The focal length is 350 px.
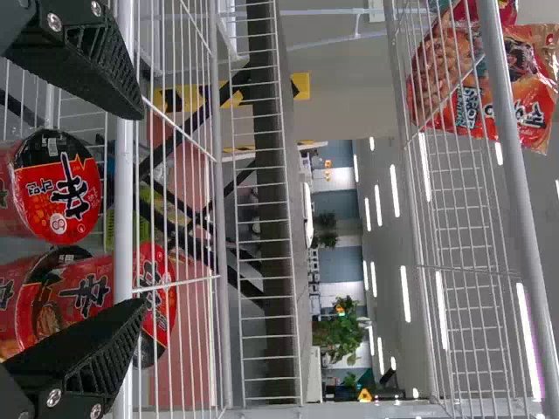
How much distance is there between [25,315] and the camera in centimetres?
34.1

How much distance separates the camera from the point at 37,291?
0.351 meters

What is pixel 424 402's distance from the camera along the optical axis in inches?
17.42

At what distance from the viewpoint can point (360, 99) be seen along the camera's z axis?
5.664 feet

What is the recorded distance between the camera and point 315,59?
1596 mm

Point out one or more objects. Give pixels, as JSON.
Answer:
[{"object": "red-orange snack bag", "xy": [524, 87]}]

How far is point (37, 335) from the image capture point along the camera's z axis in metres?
0.340

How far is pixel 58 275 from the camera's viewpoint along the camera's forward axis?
1.179ft

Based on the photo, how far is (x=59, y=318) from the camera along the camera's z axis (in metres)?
0.338
